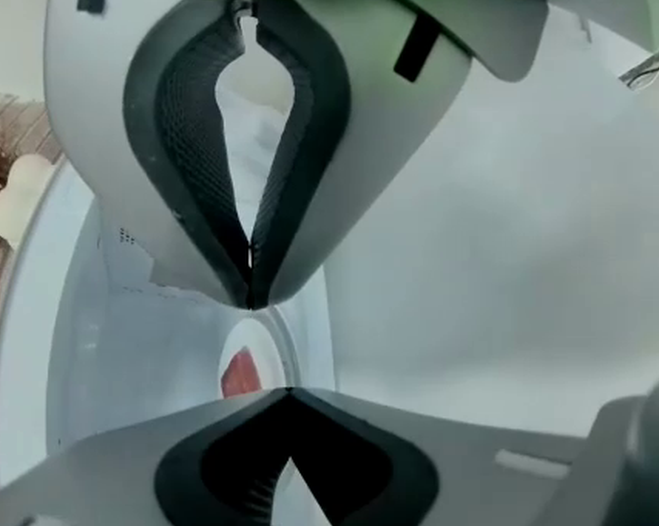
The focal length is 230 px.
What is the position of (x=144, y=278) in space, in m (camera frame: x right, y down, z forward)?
(-0.233, 0.016, 0.240)

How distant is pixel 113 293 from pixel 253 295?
0.315 meters

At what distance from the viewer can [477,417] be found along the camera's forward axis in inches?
4.58

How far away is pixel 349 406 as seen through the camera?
69 millimetres

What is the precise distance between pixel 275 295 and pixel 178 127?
0.219ft

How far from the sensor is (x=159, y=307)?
28.9 centimetres

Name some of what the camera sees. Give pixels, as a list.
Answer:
- round white dish [283, 338]
- food [241, 369]

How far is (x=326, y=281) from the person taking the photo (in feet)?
0.719

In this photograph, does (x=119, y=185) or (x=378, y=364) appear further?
(x=378, y=364)

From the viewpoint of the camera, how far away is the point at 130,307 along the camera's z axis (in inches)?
10.25

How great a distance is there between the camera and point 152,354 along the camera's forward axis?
10.58 inches

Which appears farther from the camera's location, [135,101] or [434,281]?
[434,281]

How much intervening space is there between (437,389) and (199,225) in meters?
0.166

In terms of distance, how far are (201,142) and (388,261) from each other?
0.154 metres

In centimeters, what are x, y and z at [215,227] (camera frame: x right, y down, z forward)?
(-3.7, -1.2, 7.0)

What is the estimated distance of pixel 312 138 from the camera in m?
0.055

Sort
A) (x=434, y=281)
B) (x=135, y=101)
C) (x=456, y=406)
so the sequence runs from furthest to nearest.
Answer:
(x=434, y=281) > (x=456, y=406) > (x=135, y=101)

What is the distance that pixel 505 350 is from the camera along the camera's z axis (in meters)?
0.119
